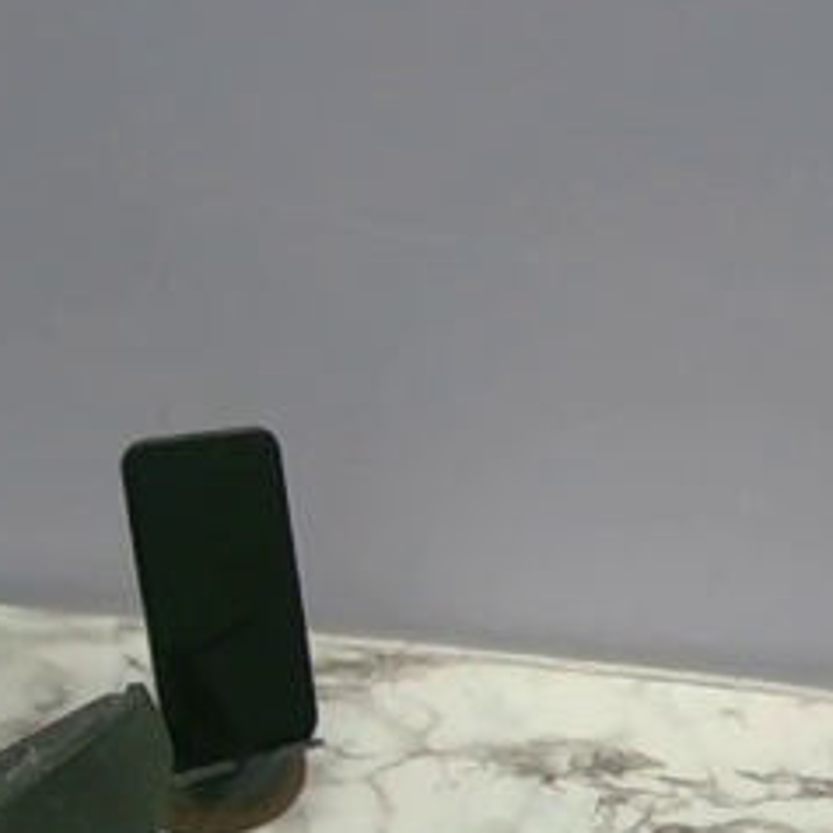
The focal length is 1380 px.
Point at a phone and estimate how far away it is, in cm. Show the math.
Pixel: (211, 516)
Edges: (197, 436), (245, 758)
Size in the image = √((245 − 197)² + (758 − 436)²) = 326 px
True size ≈ 14.6 cm
Distance = focal length × true size / size in the image = 1380 × 14.6 / 326 = 61.8 cm
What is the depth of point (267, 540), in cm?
61.3
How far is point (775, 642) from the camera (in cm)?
81.6
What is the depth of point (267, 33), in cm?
60.5
